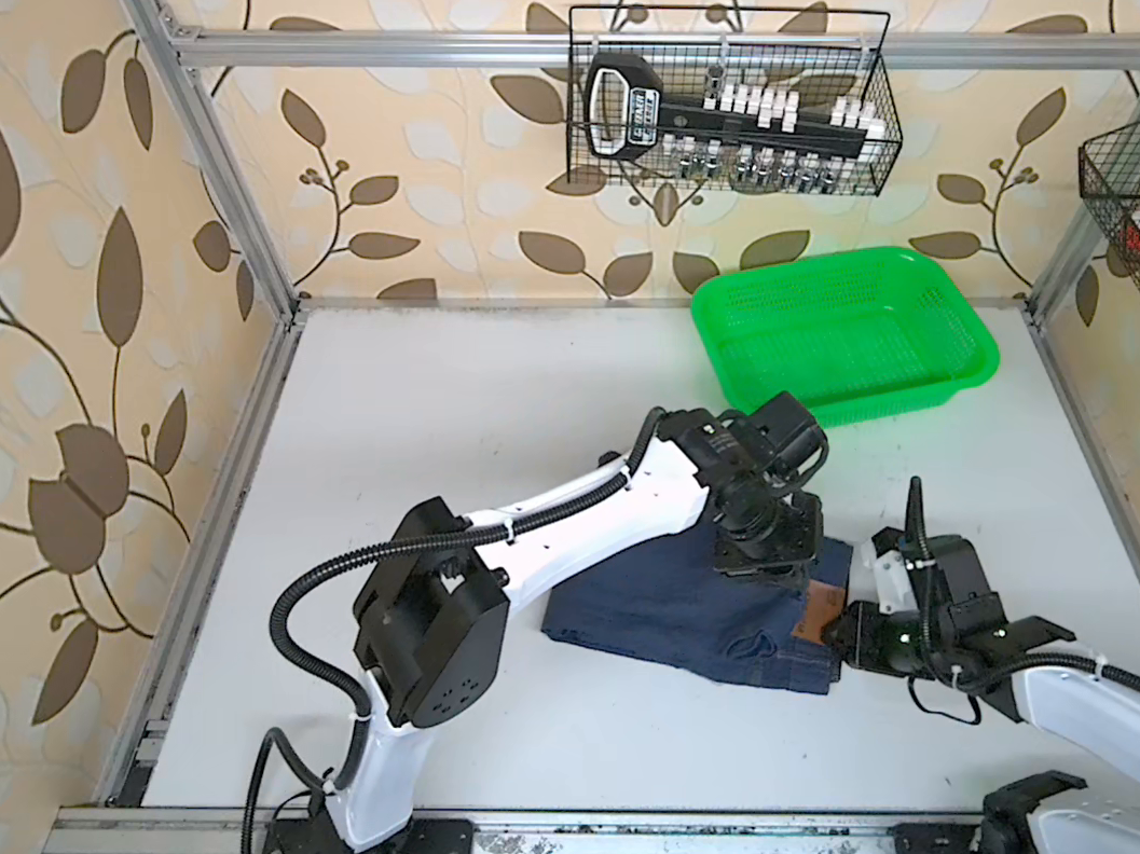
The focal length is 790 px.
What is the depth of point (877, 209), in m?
1.140
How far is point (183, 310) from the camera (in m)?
0.995
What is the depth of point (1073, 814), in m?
0.617
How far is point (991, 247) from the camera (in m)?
1.194
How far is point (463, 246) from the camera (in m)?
1.185
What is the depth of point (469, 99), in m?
1.001
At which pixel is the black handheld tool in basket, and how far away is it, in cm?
(627, 114), 86.7 cm
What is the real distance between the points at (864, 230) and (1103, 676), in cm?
74.2
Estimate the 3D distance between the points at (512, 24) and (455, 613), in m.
0.721
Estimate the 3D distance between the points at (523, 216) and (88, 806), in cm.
85.8
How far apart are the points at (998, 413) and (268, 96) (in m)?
1.046
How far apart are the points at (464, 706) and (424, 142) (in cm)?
76.2
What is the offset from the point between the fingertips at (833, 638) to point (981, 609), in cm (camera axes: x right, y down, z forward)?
7.8, -8.7, -19.2
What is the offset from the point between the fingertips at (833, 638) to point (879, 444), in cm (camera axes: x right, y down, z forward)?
10.9, -20.5, 17.0
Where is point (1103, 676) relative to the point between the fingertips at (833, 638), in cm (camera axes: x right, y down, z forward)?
10.1, -7.9, -33.0
